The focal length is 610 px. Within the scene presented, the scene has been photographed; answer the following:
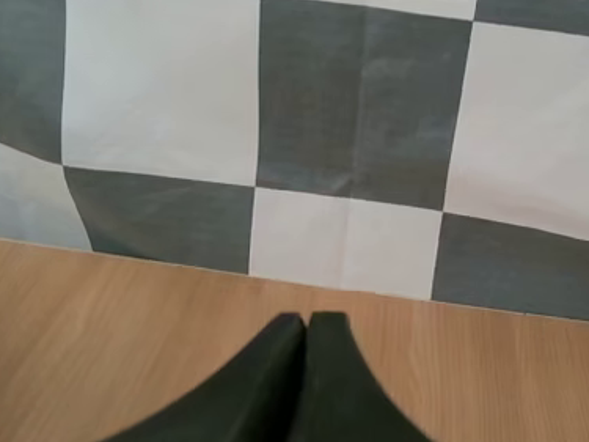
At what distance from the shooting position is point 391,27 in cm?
42.8

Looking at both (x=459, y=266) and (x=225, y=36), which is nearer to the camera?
(x=225, y=36)

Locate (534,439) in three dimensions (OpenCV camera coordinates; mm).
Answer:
(164, 149, 408)

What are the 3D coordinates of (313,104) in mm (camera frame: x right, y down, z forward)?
(15, -91, 472)

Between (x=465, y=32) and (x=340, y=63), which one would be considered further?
(x=340, y=63)

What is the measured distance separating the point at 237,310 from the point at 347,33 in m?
0.234

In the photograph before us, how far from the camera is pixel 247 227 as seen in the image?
52.8 cm

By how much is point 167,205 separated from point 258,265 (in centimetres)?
9.2

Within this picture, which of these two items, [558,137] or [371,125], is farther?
[371,125]

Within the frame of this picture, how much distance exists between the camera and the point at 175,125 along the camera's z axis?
0.505 metres

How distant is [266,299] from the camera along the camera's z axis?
1.700ft

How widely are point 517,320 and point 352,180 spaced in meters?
0.181

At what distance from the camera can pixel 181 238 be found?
0.542 meters

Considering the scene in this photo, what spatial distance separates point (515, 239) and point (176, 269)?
28.7 centimetres

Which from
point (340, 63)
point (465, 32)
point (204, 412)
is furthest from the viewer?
point (340, 63)

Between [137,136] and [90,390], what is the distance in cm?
19.7

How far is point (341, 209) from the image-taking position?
50.7 cm

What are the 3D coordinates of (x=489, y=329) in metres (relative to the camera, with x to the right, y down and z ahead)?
(0.159, 0.089, 0.489)

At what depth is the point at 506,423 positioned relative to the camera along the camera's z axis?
0.419 meters

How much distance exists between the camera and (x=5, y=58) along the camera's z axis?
0.509m

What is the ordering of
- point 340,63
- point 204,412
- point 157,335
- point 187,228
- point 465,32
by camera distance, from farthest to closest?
point 187,228 → point 157,335 → point 340,63 → point 465,32 → point 204,412

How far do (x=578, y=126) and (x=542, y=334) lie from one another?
0.175m

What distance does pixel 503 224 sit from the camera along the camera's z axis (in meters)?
0.473
